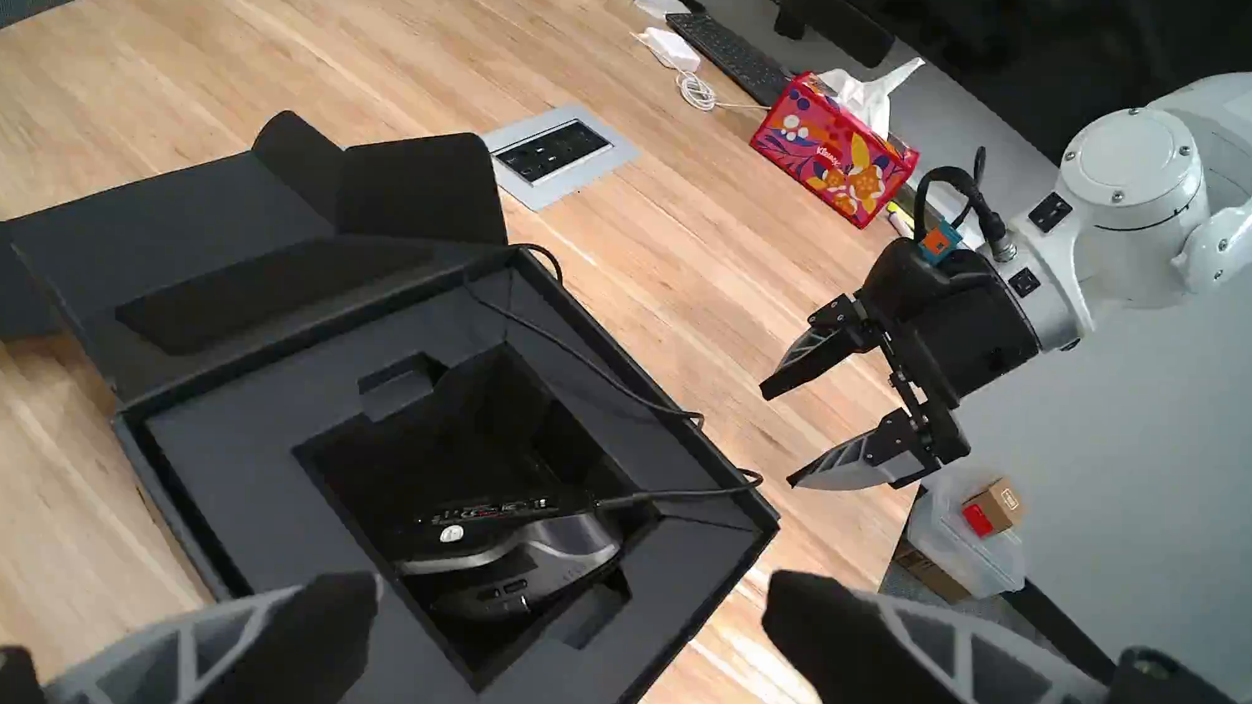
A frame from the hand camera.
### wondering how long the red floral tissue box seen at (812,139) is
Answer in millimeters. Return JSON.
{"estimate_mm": 224}

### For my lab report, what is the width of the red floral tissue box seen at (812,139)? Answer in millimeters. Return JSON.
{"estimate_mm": 122}

